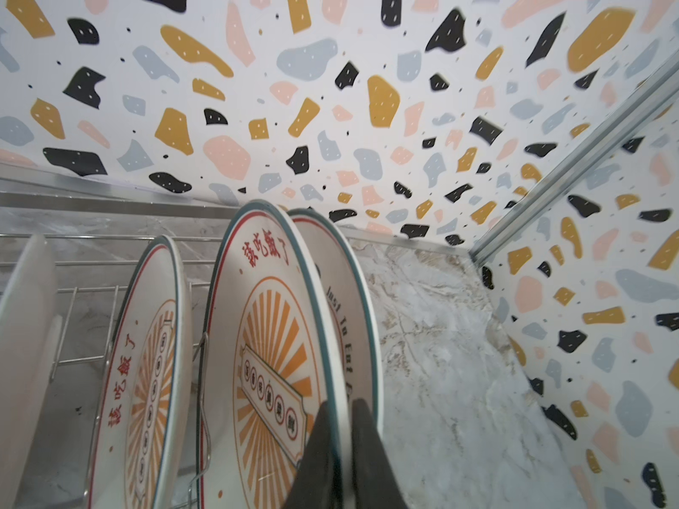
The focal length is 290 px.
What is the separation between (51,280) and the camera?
14.3cm

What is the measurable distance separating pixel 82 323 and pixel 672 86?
70.7cm

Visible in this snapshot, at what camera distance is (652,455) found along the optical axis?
35.1 centimetres

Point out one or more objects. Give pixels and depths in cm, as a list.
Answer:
- crowding neighbour plate (348, 299): 14.5 cm
- round white orange-sunburst plate (268, 335): 16.0 cm

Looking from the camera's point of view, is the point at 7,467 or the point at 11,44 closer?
the point at 7,467

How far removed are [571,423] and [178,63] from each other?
0.685 metres

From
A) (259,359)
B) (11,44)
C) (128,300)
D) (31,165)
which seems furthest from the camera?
(31,165)

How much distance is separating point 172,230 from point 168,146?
0.322ft

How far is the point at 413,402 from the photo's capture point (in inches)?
13.29

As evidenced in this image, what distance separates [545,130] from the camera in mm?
409

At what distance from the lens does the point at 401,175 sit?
1.434 ft

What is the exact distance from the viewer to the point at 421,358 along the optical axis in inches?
14.86

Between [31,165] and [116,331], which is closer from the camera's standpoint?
[116,331]

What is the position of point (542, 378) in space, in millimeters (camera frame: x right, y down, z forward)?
(342, 195, 474)

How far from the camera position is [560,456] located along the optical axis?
0.373 meters

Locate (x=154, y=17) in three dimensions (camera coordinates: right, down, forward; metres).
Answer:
(-0.171, -0.205, 0.265)

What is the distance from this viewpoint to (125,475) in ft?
0.596

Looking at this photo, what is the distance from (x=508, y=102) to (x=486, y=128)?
38 millimetres
